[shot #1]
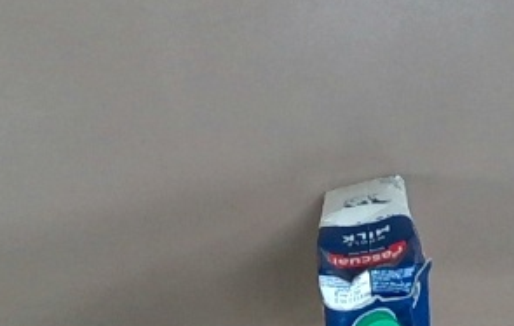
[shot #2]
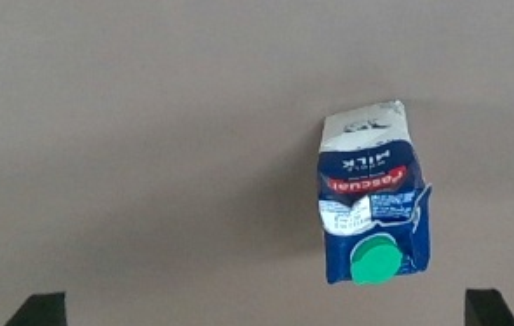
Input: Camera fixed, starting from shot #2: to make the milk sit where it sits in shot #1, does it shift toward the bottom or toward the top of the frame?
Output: Toward the bottom.
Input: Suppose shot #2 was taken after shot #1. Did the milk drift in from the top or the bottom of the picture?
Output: The bottom.
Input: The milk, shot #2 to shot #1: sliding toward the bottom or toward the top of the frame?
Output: Toward the bottom.
